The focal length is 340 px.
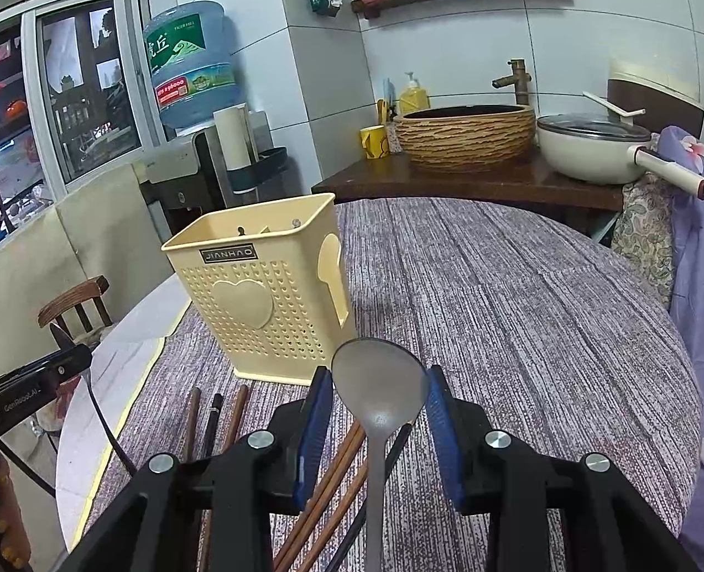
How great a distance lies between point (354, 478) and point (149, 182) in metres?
1.097

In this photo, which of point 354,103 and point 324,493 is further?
point 354,103

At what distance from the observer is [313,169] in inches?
38.00

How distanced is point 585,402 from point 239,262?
11.30 inches

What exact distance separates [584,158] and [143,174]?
121.6cm

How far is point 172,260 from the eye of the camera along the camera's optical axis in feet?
0.836

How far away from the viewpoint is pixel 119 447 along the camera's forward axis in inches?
10.44

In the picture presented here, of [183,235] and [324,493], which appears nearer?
[324,493]

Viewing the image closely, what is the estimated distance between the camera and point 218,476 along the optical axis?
63mm

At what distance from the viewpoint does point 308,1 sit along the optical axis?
0.751 metres

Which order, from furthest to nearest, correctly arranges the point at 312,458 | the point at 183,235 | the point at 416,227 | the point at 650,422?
the point at 416,227
the point at 183,235
the point at 650,422
the point at 312,458

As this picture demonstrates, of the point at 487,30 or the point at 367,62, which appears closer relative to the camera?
the point at 487,30

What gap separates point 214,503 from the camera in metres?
0.055

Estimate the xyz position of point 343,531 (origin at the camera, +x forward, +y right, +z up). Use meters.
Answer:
(0.180, -0.009, -0.160)

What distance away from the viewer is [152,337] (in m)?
0.427

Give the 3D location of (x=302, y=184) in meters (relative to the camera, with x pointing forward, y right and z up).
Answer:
(1.016, -0.155, 0.314)

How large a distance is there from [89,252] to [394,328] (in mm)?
978

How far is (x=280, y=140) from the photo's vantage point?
96.2 centimetres

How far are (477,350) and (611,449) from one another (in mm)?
153

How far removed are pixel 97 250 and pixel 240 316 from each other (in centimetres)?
90.5

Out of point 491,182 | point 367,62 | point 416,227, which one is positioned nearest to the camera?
point 416,227

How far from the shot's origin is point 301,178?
1.004m

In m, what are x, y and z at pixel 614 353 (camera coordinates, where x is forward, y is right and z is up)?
(0.238, 0.237, -0.062)
